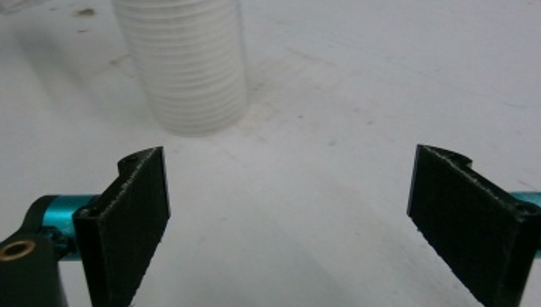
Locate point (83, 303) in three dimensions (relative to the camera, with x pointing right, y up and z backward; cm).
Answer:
(-8.0, -6.4, -13.8)

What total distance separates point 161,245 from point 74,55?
23.3cm

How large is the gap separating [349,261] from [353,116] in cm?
10.4

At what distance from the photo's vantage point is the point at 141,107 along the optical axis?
0.237 m

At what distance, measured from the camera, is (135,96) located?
0.810 ft

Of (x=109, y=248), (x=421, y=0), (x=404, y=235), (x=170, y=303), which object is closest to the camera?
(x=109, y=248)

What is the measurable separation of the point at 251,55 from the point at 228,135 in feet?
0.334

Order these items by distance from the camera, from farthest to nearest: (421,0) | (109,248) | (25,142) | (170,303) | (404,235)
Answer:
(421,0), (25,142), (404,235), (170,303), (109,248)

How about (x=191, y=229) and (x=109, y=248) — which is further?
(x=191, y=229)

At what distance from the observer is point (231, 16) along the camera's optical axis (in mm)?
180

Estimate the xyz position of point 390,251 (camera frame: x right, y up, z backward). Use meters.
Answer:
(0.055, -0.045, -0.155)

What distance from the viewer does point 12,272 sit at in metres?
0.053

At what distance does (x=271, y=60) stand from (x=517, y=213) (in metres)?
0.234

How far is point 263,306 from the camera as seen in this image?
0.138 metres

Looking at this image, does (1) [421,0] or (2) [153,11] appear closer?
(2) [153,11]

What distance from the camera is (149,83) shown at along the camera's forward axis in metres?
0.193

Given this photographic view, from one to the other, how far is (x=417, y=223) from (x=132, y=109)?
0.671ft

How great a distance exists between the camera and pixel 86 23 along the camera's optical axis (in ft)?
1.147

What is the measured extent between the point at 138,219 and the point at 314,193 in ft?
0.377

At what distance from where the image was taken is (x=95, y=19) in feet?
1.174

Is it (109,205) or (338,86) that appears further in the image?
(338,86)

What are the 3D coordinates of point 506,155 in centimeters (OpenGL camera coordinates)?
(13.4, -0.1, -19.5)

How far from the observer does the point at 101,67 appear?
0.915 feet
